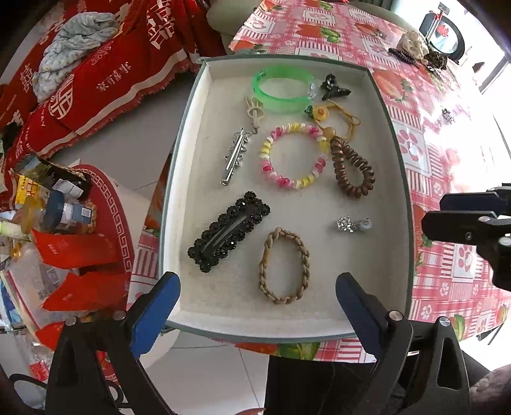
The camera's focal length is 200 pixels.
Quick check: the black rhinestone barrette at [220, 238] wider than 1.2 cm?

Yes

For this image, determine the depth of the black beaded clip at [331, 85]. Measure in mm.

About 180 mm from the camera.

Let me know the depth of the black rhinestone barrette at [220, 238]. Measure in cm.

16.4 cm or so.

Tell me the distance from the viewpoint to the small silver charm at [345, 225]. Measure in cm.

The camera is 16.3 cm from the small silver charm at [345, 225].

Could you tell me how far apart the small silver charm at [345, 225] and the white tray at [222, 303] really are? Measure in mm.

Roughly 128 mm in a straight line.

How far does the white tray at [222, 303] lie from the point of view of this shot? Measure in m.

Estimated at 0.160 m.

